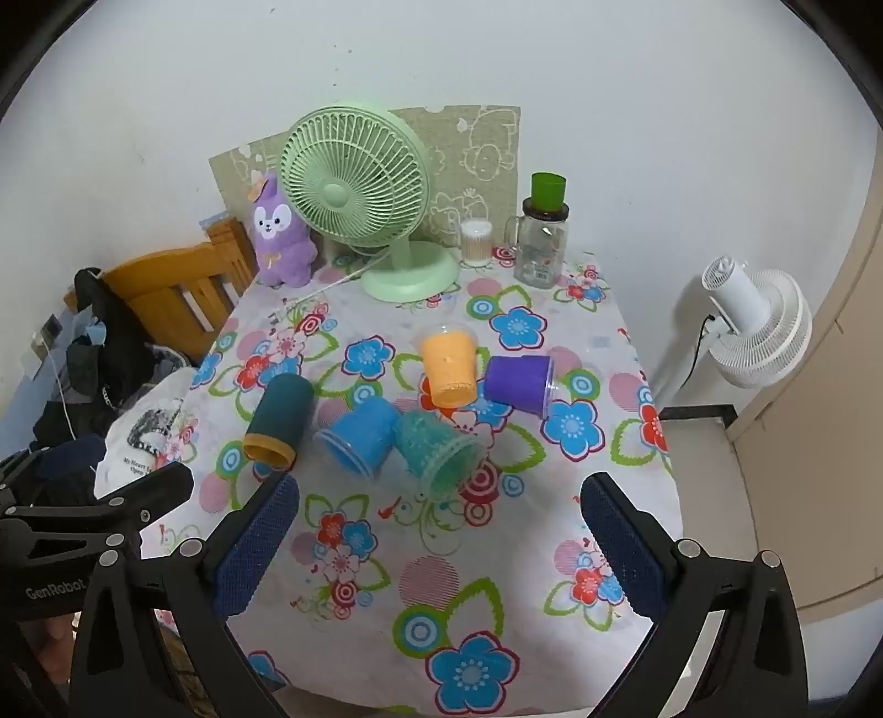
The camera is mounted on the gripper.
Input: 4.1 centimeters of clearance, enough for the purple cup located at (522, 382)?
A: No
B: Yes
Output: A: No
Input: 3.7 centimeters of clearance, enough for the blue cup located at (357, 439)?
A: Yes
B: No
Output: B: No
Input: From the green desk fan located at (354, 173), how far is the orange cup located at (446, 347)?
A: 12.5 centimeters
B: 23.6 centimeters
C: 6.6 centimeters
D: 44.5 centimeters
Output: B: 23.6 centimeters
